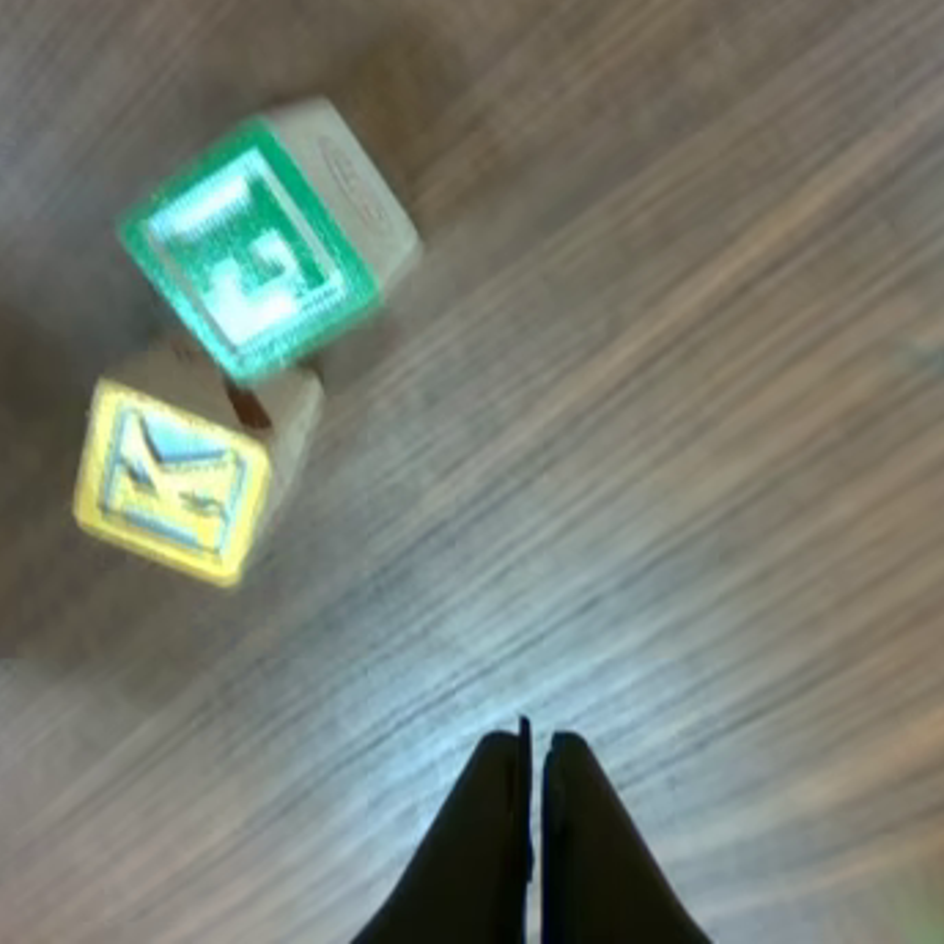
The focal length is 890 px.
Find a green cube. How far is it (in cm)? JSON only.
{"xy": [273, 242], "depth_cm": 12.8}
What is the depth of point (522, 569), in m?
0.185
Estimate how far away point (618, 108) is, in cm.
14.4
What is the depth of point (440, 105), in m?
0.146
